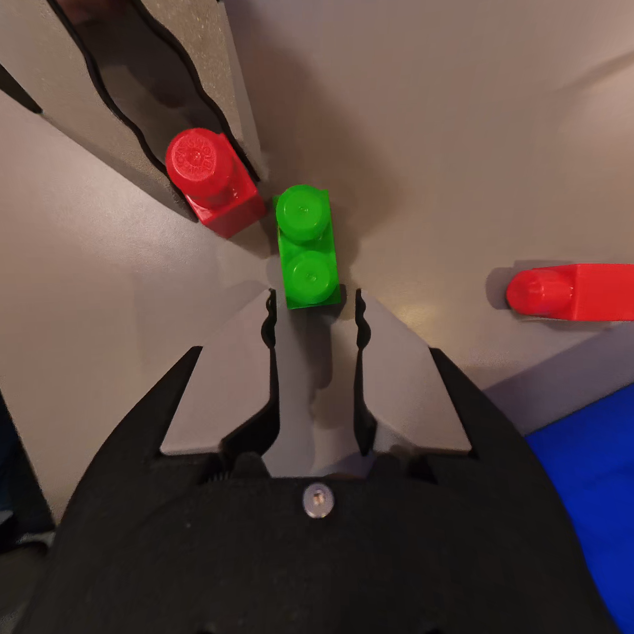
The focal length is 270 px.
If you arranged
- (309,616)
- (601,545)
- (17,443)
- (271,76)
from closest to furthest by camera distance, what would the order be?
1. (309,616)
2. (601,545)
3. (271,76)
4. (17,443)

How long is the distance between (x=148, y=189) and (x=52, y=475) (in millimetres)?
195

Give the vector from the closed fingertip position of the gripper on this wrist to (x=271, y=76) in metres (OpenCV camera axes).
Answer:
(-0.027, -0.128, 0.005)

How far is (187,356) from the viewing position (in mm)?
88

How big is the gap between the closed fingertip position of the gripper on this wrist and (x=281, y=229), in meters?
0.038

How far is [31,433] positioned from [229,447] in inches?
7.92

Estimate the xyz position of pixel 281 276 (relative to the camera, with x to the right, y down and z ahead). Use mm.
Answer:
(-22, -26, 169)

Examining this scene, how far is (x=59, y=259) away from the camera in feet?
0.534

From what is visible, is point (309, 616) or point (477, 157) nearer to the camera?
point (309, 616)

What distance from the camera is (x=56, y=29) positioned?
0.287 feet

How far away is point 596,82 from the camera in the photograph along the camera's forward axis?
0.539ft

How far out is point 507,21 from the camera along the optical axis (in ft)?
0.521

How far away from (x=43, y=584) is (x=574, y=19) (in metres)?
0.320

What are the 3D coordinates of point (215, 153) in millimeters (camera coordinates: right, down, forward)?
(-40, -65, 106)

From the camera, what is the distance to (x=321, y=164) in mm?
164

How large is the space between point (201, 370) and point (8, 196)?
0.616 feet

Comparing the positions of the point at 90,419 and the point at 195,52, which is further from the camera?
the point at 90,419

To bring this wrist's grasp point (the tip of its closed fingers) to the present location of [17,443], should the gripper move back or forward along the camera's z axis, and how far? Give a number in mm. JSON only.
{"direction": "forward", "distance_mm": 171}

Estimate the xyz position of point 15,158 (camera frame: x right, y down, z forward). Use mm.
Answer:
(-177, -93, 156)

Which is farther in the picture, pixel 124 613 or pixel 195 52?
pixel 195 52

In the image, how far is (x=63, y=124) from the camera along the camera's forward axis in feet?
0.328

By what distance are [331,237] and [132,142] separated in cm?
9.6

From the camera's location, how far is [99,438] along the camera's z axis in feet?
0.571

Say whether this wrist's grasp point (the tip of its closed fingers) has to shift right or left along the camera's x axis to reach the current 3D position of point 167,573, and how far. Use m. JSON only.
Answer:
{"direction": "left", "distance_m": 0.023}

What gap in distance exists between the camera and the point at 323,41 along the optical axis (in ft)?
0.513

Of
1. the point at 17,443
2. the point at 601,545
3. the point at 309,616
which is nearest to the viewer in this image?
the point at 309,616

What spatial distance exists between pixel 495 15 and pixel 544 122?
6.9 centimetres
